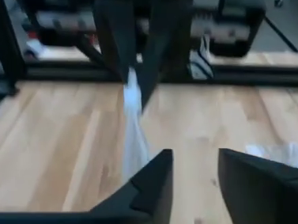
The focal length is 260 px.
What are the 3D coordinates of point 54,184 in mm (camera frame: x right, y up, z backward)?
(-137, -105, -383)

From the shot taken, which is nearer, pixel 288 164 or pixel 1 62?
pixel 288 164

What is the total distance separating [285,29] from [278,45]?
47.4 centimetres

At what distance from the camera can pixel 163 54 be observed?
0.179m

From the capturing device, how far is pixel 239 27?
197 millimetres

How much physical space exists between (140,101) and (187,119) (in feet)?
1.126

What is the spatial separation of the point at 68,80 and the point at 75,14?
1.330ft

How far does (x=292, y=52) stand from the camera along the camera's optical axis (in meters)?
2.338

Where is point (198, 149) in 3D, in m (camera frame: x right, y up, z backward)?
(0.086, -0.064, -0.433)

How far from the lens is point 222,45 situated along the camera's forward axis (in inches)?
8.64

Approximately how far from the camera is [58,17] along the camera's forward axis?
0.209 m

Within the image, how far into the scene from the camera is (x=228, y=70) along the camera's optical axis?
610 mm

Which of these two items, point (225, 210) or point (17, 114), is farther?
point (17, 114)

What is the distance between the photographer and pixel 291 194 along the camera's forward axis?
57 mm

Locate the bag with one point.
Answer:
(134, 125)

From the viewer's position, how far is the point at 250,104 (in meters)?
0.529

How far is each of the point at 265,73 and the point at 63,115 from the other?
0.469 m

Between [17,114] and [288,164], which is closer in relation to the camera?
[288,164]
